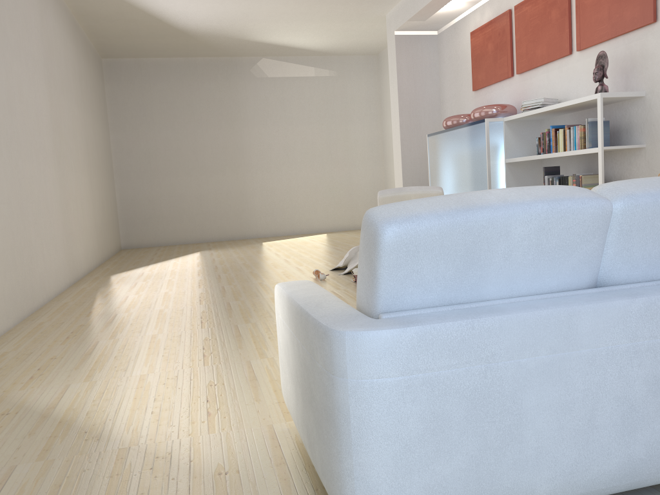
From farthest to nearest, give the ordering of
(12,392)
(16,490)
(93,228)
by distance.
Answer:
(93,228), (12,392), (16,490)

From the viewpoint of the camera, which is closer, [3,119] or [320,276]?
[3,119]

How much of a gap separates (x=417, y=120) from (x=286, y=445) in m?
7.64

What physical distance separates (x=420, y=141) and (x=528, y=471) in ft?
26.4

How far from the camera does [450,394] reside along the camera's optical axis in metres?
1.31

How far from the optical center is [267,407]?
238 cm

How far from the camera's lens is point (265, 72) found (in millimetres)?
11349

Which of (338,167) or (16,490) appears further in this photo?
(338,167)

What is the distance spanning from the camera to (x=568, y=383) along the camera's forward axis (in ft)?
4.52

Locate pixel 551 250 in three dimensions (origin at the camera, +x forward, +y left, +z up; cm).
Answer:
(145, -56, -1)

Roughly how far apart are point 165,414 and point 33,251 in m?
3.38

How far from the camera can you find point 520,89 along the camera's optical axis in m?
6.89

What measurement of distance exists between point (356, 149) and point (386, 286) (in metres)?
10.8

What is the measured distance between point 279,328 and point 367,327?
81 cm

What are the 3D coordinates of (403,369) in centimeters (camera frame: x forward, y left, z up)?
(128, -16, -27)

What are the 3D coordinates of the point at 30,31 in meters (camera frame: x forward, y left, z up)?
(5.66, 2.97, 2.14)

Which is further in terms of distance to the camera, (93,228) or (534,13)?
(93,228)

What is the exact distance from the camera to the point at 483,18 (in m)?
7.59

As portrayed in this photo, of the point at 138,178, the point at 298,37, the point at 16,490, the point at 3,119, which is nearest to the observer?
the point at 16,490

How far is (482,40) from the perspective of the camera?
7576 mm

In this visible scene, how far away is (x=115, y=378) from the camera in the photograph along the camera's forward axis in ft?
9.55

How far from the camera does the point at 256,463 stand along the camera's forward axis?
1.89 meters

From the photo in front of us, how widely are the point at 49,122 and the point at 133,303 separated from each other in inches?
97.4
